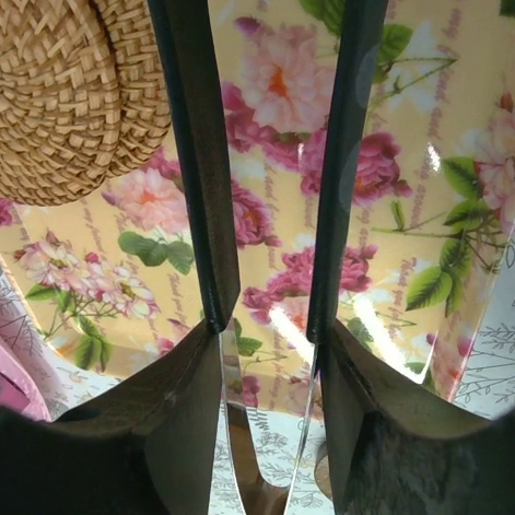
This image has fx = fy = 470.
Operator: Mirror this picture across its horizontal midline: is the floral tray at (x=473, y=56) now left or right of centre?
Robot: Right
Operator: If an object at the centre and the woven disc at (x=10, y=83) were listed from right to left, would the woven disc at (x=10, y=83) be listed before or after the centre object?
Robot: After
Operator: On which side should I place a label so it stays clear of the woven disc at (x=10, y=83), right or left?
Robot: Right
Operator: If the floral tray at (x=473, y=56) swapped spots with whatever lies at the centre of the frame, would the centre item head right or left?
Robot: Right
